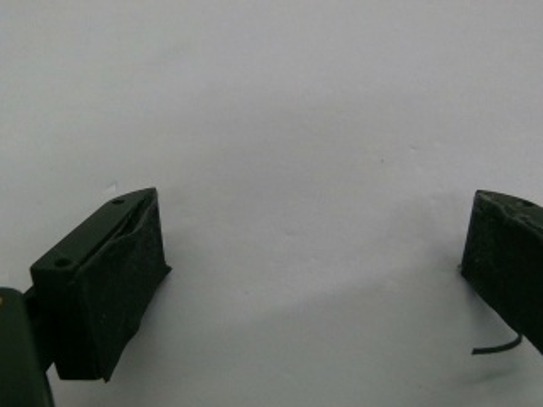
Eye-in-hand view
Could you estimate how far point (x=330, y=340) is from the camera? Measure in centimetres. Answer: 9.9 cm
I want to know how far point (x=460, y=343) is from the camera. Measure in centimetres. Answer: 9.7 cm
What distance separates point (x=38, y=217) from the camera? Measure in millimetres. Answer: 119 mm
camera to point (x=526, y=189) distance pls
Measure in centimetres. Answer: 11.7 cm
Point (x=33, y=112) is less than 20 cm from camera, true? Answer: yes
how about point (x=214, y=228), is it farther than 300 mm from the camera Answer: no
